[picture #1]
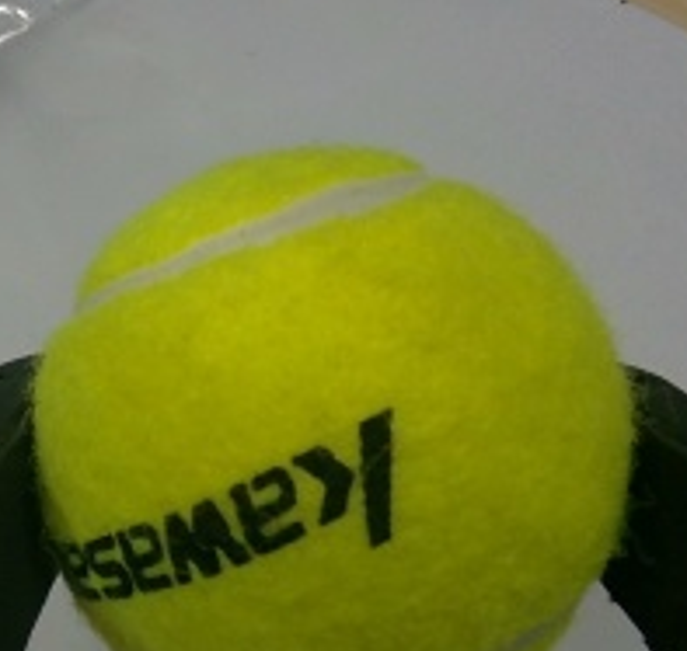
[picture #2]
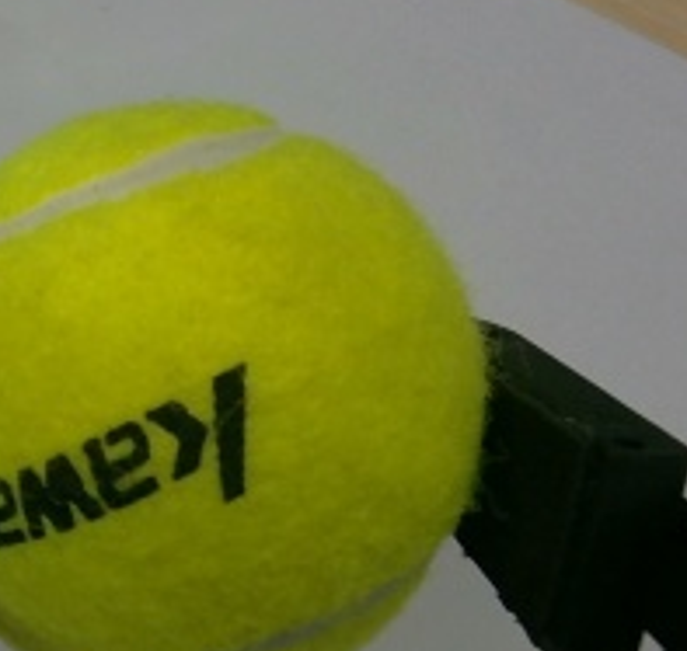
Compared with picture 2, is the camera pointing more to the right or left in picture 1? Left
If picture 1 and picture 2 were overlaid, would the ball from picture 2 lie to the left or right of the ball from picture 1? Left
